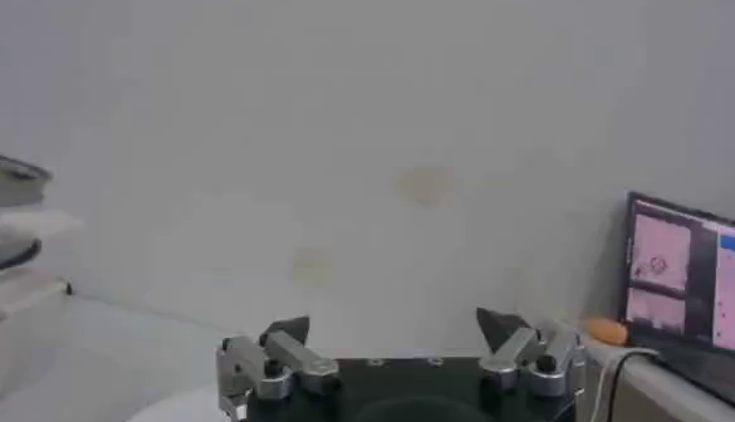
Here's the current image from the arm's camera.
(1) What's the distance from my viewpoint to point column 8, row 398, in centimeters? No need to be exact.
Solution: 41 centimeters
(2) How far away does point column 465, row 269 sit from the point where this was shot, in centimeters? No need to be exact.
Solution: 73 centimeters
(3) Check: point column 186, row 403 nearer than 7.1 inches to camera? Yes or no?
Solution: No
